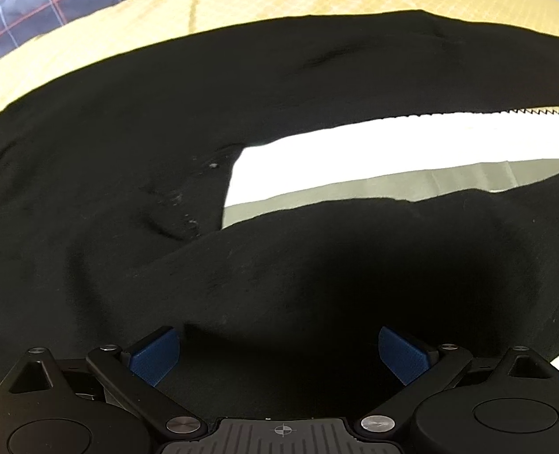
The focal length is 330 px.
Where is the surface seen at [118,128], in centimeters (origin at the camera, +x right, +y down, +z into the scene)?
(-12.0, -7.5, 21.6)

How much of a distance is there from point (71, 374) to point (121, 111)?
0.676 feet

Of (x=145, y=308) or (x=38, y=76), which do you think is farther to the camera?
(x=38, y=76)

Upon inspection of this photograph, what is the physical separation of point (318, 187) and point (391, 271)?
2.77 inches

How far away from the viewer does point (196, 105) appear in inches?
8.59

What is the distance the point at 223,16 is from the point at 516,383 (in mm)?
331

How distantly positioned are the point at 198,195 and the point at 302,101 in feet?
0.31

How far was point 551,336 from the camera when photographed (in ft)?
0.43

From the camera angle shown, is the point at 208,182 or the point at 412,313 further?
the point at 208,182

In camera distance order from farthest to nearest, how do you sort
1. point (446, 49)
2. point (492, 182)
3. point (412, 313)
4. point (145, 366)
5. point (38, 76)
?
point (38, 76), point (446, 49), point (492, 182), point (412, 313), point (145, 366)

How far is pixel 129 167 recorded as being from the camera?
0.20 meters

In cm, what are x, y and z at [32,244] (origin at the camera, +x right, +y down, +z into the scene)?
(-17.9, 0.9, 18.7)

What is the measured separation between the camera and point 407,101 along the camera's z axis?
20.9 centimetres

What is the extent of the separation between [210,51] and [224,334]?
0.22 meters

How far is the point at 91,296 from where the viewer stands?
16.2 centimetres

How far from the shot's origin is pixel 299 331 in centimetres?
14.3

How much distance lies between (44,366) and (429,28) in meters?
0.33

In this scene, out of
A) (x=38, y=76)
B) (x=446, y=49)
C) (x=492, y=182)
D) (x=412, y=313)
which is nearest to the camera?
(x=412, y=313)

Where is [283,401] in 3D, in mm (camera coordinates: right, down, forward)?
(2, 81, 137)

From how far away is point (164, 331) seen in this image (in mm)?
120

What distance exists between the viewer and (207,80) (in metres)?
0.23

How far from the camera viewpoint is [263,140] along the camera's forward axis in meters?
0.21

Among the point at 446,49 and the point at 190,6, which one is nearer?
the point at 446,49
